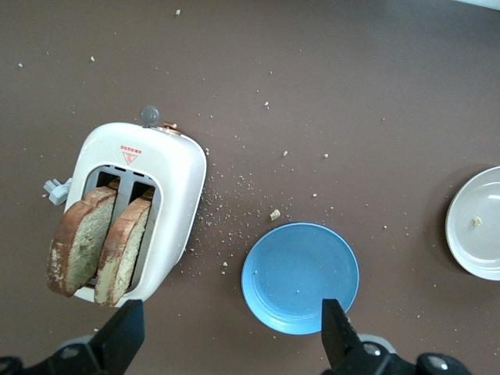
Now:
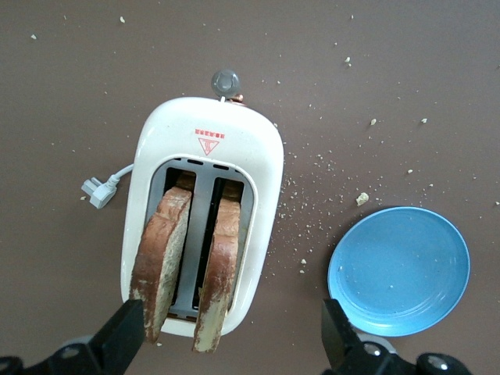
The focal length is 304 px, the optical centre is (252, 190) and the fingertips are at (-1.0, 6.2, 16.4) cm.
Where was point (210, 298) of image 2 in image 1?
[105, 259]
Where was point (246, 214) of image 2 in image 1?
[155, 210]
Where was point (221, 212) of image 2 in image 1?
[131, 205]
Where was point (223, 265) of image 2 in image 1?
[117, 237]
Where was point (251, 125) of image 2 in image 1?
[163, 145]
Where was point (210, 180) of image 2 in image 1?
[130, 183]
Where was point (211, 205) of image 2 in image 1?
[129, 202]
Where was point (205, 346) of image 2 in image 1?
[102, 298]
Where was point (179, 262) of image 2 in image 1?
[101, 243]
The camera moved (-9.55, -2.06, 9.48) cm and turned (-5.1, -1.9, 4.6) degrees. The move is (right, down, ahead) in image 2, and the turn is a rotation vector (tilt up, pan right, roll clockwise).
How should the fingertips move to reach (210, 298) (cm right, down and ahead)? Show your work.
In image 1: (105, 259)
Lens distortion: small
Corrected for the turn = (105, 259) rotated by (5.1, 1.9, -4.6) degrees = (124, 241)
Shift in x = 124 - 210 = -86 px
Pixels from centre = 124 - 252 = -128 px
Depth = (focal length · move right - pixels from centre · move ahead) / shift = (304 · (-9.55) - (-128) · 9.48) / (-86) = (-2903.2 - (-1213.44)) / (-86) = -1689.76 / (-86) = 19.6 cm
Right of the camera = (x - centre x) · depth / focal length = (210 - 252) · 19.6 / 304 = -2.7 cm
Down from the camera = (y - centre y) · depth / focal length = (298 - 190) · 19.6 / 304 = 7.0 cm
From the fingertips = (right, down, depth) - fingertips = (-2.7, 7.0, 19.6) - (-1.0, 6.2, 16.4) = (-1.7, 0.8, 3.2) cm
Is that point where the fingertips would close? no
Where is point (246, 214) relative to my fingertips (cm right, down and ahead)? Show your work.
In image 1: (155, 210)
Lens distortion: small
Corrected for the turn = (155, 210) rotated by (5.1, 1.9, -4.6) degrees = (167, 190)
Shift in x = 167 - 246 = -79 px
Pixels from centre = 167 - 252 = -85 px
Depth = (focal length · move right - pixels from centre · move ahead) / shift = (304 · (-9.55) - (-85) · 9.48) / (-79) = (-2903.2 - (-805.8)) / (-79) = -2097.4 / (-79) = 26.5 cm
Right of the camera = (x - centre x) · depth / focal length = (246 - 252) · 26.5 / 304 = -0.5 cm
Down from the camera = (y - centre y) · depth / focal length = (214 - 190) · 26.5 / 304 = 2.1 cm
From the fingertips = (right, down, depth) - fingertips = (-0.5, 2.1, 26.5) - (-1.0, 6.2, 16.4) = (0.5, -4.1, 10.1) cm
Is that point where the fingertips would close? no
